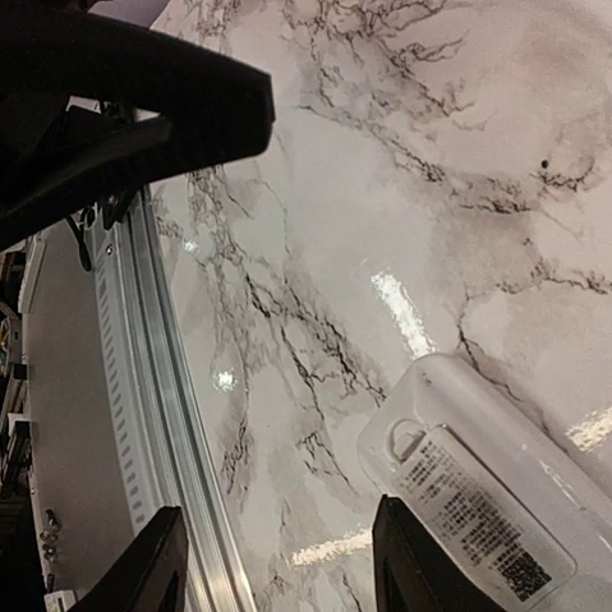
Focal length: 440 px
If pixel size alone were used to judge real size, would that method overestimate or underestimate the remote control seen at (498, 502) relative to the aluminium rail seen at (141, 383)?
Overestimate.
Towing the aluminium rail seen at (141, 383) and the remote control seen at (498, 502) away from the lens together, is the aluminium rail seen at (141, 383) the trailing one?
No.
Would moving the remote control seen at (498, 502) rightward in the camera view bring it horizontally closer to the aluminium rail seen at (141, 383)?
No.
